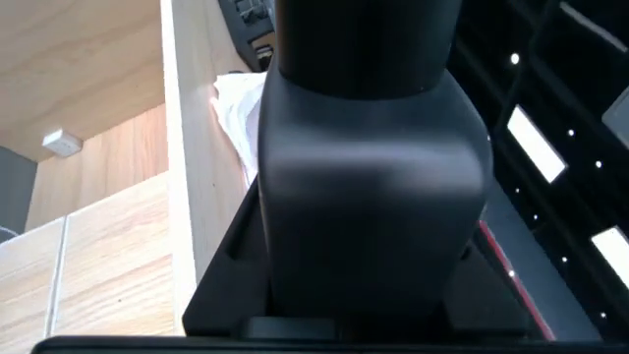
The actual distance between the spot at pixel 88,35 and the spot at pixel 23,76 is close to 258 millimetres.
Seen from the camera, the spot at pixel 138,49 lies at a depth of 1015 millimetres.
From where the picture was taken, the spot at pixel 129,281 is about 273 millimetres away.
